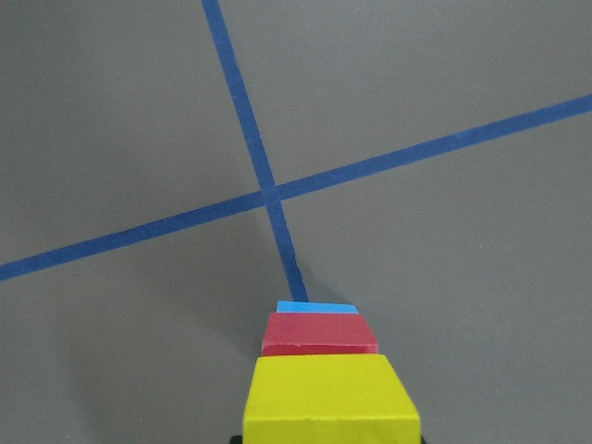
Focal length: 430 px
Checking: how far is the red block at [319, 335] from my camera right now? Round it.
20cm.
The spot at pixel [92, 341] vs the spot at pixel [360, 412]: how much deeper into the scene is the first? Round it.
The spot at pixel [92, 341] is 15cm farther back.
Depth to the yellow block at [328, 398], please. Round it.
It's roughly 14cm from the lens.
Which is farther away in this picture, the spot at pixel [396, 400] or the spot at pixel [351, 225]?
The spot at pixel [351, 225] is farther.
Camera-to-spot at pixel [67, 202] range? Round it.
About 27cm from the camera.
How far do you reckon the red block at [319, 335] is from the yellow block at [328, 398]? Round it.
Estimated: 6cm.
